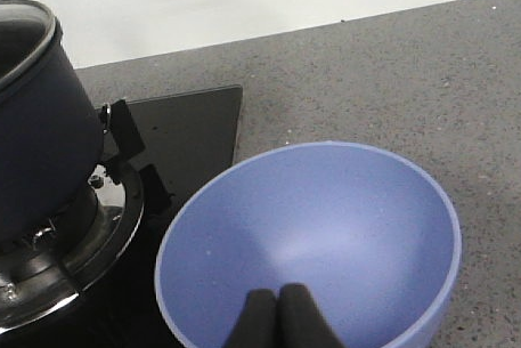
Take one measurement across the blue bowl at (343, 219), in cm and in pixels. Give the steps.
Actual size ≈ 14.8 cm
Opposite edges: (164, 239), (457, 274)
Size in pixels = √((457 - 164)² + (274 - 239)²) = 295 px
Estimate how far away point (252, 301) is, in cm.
10.5
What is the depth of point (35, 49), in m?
0.32
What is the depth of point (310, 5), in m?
0.59
